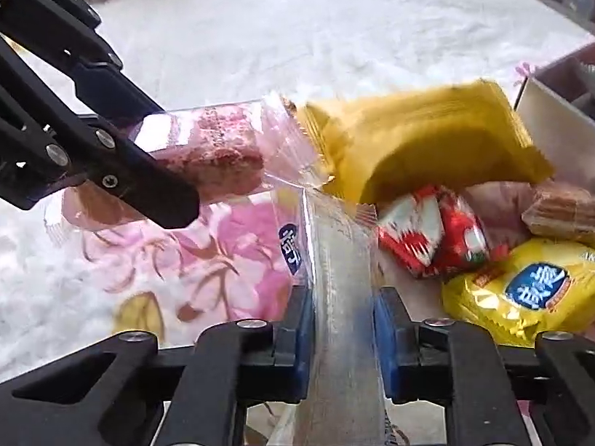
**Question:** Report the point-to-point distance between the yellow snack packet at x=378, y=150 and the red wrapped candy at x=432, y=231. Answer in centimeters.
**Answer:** The yellow snack packet at x=378, y=150 and the red wrapped candy at x=432, y=231 are 4.3 centimeters apart.

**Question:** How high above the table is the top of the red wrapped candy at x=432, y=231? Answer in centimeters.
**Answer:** The top of the red wrapped candy at x=432, y=231 is 2.9 centimeters above the table.

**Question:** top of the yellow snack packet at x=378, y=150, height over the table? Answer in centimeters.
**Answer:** Measured up from the table, the highest point of the yellow snack packet at x=378, y=150 is at 5.1 centimeters.

